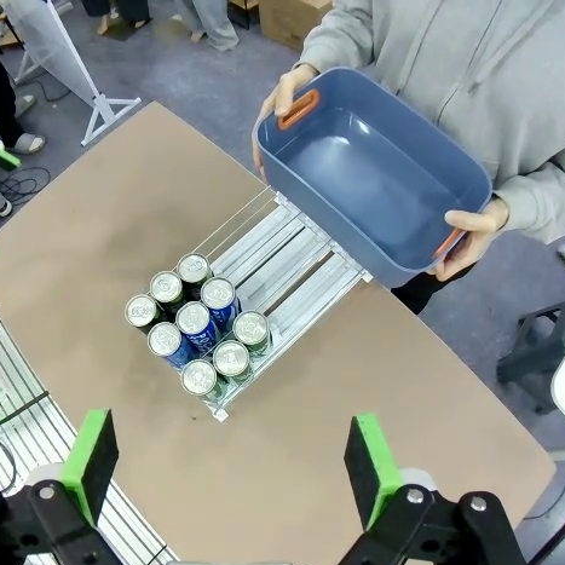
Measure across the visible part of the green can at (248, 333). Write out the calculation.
True span: about 5.2 cm
Edge pixels: (234, 333), (270, 333)
Apparent span = 270 - 234 = 36 px
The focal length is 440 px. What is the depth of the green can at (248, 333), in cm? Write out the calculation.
Distance = focal length * true span / apparent span = 440 * 5.2 / 36 = 63.6 cm
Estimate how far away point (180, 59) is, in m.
2.189
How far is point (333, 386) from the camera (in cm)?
72.0
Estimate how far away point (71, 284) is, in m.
0.851
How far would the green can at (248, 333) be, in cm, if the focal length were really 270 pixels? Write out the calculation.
Distance = focal length * true span / apparent span = 270 * 5.2 / 36 = 39.0 cm
